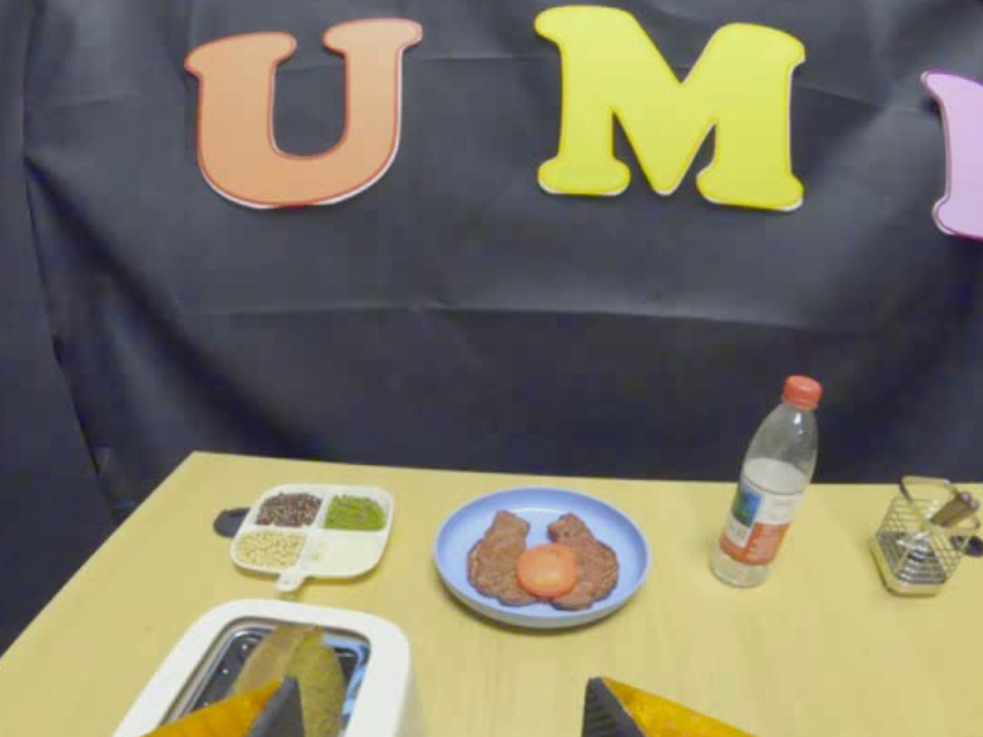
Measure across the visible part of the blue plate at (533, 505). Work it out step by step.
True span ≈ 21.2 cm
Edge pixels: (434, 558), (648, 558)
Span in pixels = 648 - 434 = 214 px
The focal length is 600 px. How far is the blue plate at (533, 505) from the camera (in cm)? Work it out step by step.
Depth = focal length × true span / span in pixels = 600 × 21.2 / 214 = 59.4 cm
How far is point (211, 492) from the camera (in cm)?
70.9
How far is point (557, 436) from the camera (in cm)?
84.4
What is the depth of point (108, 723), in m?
0.36
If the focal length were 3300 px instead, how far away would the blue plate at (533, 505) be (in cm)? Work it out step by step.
Depth = focal length × true span / span in pixels = 3300 × 21.2 / 214 = 326.9 cm
